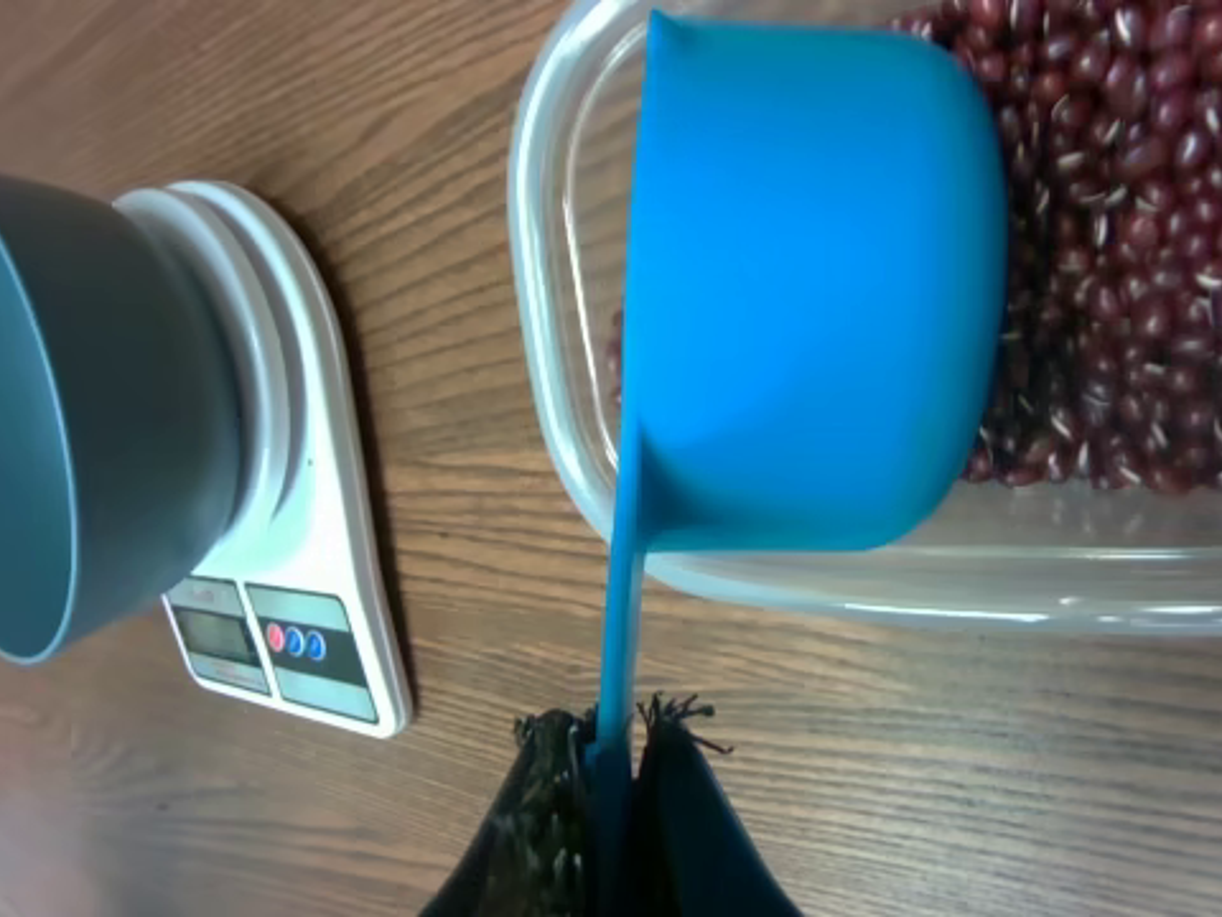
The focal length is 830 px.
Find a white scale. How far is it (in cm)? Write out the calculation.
Position in the image: (276, 612)
Edges: (199, 181), (299, 714)
Apparent size = √((299 − 199)² + (714 − 181)²) = 542 px
Physical size ≈ 21.8 cm
Distance from the camera = focal length × physical size / apparent size = 830 × 21.8 / 542 = 33.4 cm
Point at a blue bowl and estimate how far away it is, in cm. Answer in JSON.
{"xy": [44, 345], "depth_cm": 21.9}
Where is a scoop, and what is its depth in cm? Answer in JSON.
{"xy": [821, 207], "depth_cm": 10.7}
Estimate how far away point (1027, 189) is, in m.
0.150
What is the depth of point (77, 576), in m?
0.237
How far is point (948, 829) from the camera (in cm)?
21.2
